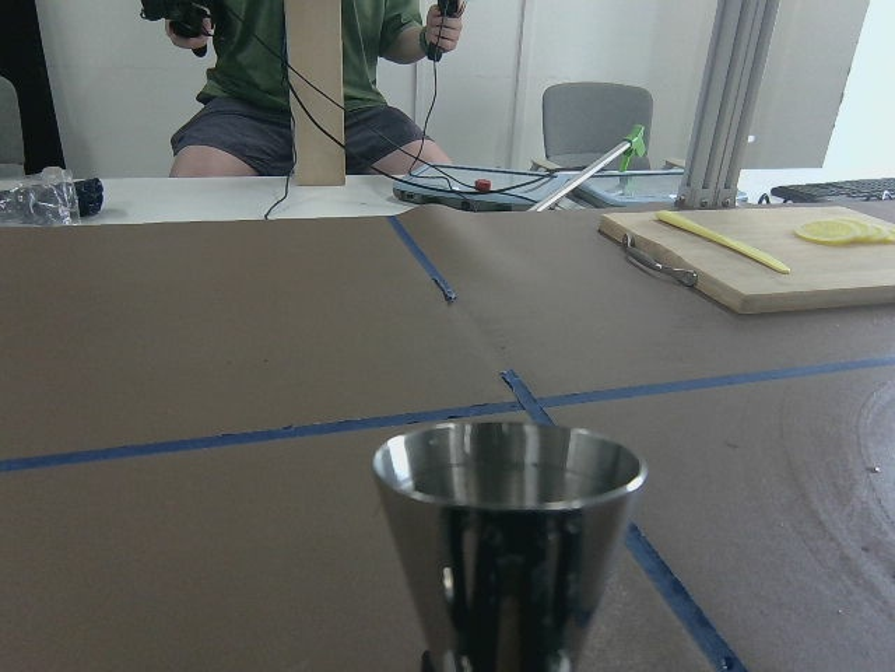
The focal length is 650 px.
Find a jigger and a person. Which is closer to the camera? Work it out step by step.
Jigger: at (506, 539), depth ≈ 14.7 cm
Person: at (249, 70), depth ≈ 147.5 cm
Compare the depths: 14.7 < 147.5
Answer: jigger
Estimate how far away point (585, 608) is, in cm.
16.1
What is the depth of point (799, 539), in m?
0.281
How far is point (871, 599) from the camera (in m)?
0.251
